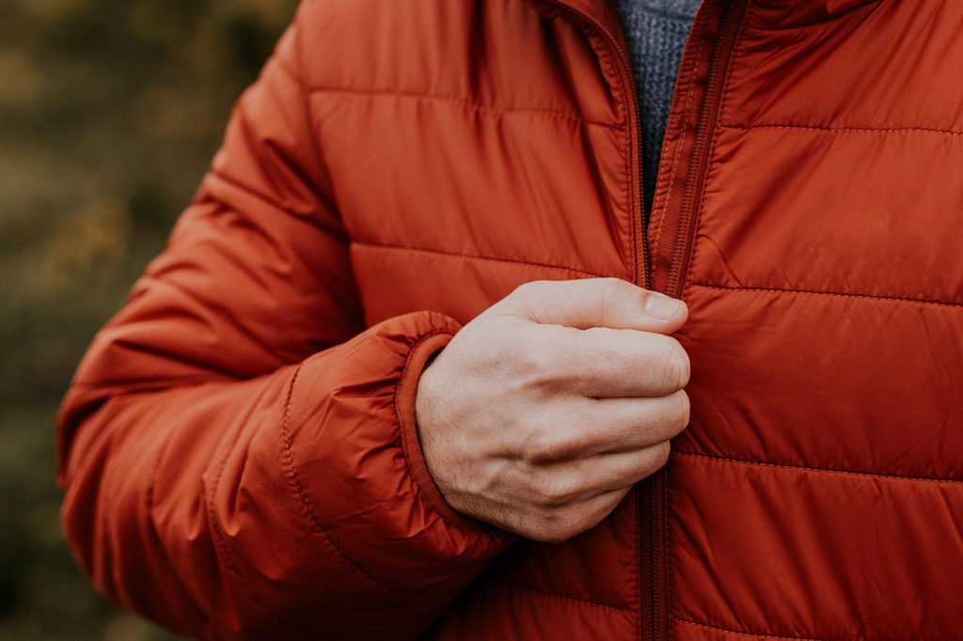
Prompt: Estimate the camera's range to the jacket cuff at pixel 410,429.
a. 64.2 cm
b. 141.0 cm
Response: a.

